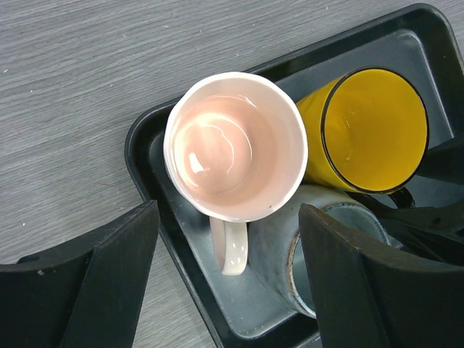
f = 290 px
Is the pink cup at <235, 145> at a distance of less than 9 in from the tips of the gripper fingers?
Yes

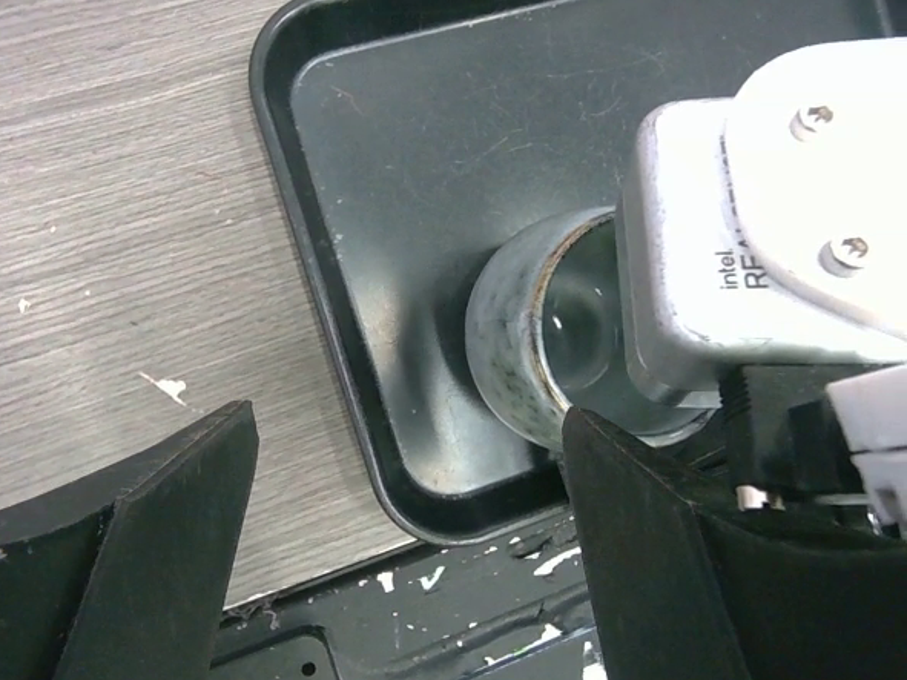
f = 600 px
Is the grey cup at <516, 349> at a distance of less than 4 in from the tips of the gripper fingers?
Yes

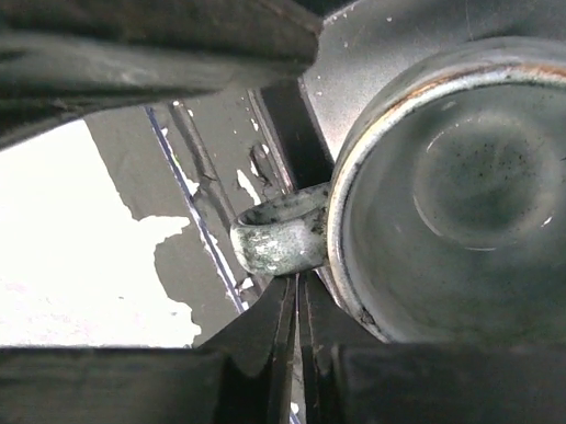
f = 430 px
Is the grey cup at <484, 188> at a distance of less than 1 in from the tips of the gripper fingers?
No

